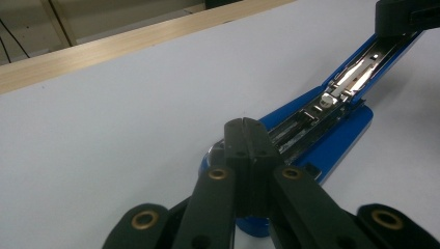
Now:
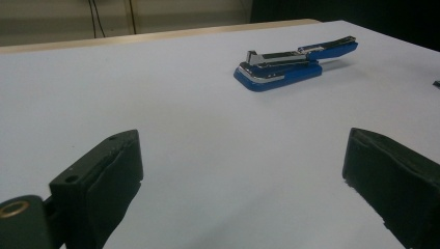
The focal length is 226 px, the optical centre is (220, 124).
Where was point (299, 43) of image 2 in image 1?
[298, 42]
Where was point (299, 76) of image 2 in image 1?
[344, 151]
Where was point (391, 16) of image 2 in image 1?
out of view
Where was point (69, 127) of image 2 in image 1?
out of view
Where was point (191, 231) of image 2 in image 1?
out of view
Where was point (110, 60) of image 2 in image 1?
out of view
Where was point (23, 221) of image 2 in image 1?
on the gripper
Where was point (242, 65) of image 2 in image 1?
[218, 162]
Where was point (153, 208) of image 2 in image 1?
out of view
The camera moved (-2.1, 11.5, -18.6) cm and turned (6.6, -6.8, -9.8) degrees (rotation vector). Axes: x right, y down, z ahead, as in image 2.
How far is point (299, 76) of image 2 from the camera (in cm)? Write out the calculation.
In image 1: (344, 151)
Lens distortion: small
With the camera's turn undone = (344, 151) rotated by (-6.6, 6.8, 9.8) degrees = (376, 207)
Parallax in y = 207 - 76 = 131 px
Pixels from centre = 207 - 124 = 83 px
Depth = (focal length * move down - pixels from centre * move ahead) / parallax = (226 * 11.5 - 83 * (-18.6)) / 131 = (2599 - (-1543.8)) / 131 = 4142.8 / 131 = 31.6 cm
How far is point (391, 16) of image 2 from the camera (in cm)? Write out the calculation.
In image 1: out of view, so can't triangulate
Depth ≈ 83.7 cm
